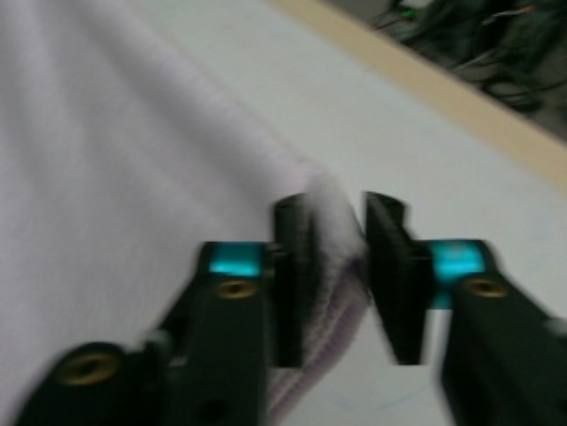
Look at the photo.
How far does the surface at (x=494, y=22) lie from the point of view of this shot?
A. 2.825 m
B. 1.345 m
B
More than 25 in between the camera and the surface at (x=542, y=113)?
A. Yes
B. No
A
